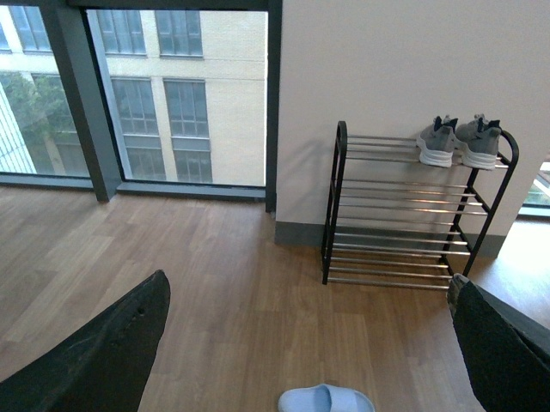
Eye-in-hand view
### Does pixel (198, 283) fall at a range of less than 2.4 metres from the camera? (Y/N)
Y

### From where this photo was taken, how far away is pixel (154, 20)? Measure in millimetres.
1455 millimetres from the camera.

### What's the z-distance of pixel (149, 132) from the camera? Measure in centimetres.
Approximately 171.5 centimetres.

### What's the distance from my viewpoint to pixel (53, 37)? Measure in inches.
54.8 inches or so.

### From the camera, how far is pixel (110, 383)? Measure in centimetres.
About 7.2 centimetres.

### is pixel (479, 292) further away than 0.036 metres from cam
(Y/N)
Y

